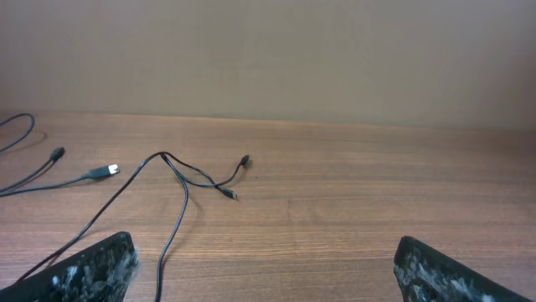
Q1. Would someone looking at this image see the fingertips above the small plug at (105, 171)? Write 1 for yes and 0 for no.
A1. 0

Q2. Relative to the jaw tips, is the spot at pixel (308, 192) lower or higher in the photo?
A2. higher

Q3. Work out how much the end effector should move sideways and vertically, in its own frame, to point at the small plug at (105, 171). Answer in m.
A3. 0.243 to the left and 0.131 down

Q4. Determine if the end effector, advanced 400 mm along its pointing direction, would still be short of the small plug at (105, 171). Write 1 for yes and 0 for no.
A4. 0

